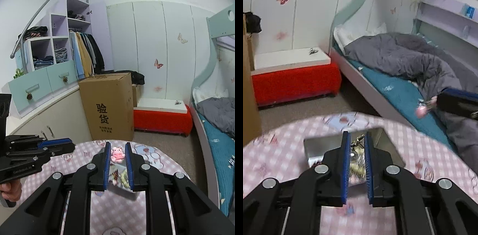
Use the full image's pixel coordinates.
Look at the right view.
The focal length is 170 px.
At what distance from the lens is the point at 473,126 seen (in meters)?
0.670

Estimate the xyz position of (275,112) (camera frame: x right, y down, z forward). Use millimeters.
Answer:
(-709, -28, 1291)

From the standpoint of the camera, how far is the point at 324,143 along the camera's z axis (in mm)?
280

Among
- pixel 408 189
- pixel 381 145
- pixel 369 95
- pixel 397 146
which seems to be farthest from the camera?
pixel 369 95

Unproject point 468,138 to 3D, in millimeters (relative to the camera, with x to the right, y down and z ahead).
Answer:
(502, 114, 678)

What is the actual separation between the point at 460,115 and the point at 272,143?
0.319 meters

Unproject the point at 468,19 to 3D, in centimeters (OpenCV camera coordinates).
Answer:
(114.5, -97.6, 129.4)

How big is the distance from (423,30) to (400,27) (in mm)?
339

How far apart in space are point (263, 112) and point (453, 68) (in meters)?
1.596

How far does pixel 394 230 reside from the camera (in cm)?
22.9

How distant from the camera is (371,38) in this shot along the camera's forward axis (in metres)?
1.426

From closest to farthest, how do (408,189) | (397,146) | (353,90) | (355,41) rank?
1. (408,189)
2. (397,146)
3. (355,41)
4. (353,90)

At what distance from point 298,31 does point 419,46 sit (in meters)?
1.127

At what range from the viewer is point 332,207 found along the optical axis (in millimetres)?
245

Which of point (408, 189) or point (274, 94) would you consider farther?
point (274, 94)

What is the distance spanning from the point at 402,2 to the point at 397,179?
206.4cm

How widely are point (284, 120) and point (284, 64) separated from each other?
436mm

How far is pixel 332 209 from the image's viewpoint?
0.795 ft

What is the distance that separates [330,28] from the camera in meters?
1.429

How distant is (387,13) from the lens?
5.266 feet

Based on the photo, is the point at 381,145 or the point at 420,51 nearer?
the point at 381,145

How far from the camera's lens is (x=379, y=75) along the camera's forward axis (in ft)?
3.908

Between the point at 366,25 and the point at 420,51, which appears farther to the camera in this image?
the point at 366,25
